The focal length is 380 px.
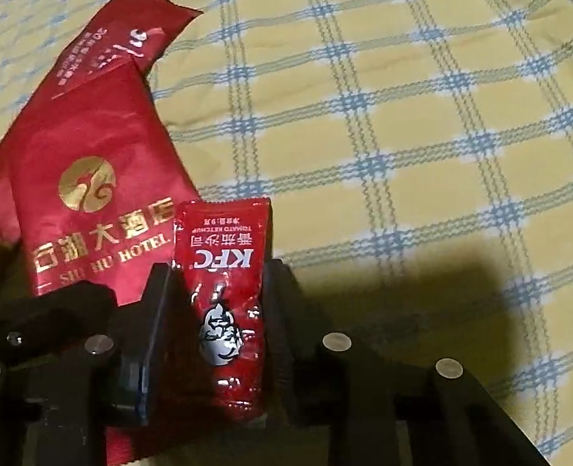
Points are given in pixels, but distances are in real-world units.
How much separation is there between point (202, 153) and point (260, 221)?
0.140ft

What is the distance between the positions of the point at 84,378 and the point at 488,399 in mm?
86

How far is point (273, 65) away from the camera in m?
0.16

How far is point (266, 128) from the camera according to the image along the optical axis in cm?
14.9

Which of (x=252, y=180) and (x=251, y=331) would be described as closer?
(x=251, y=331)

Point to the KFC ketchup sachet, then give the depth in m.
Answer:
[225,290], 0.123 m

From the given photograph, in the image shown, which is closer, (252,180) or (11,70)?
(252,180)

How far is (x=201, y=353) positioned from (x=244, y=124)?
3.61 inches

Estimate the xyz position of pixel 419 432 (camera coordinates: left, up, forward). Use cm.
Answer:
(-3.2, -4.6, 7.4)

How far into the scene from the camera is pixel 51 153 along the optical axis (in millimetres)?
140

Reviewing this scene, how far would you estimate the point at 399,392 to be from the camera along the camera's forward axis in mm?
76

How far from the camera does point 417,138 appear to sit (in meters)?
0.14

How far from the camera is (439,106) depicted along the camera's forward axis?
0.14m

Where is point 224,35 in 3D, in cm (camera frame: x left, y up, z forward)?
(2.8, 9.8, 16.7)

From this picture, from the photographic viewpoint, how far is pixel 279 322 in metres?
0.10

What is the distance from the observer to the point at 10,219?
150mm

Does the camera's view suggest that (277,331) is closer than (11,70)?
Yes

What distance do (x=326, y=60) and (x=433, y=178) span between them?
70mm
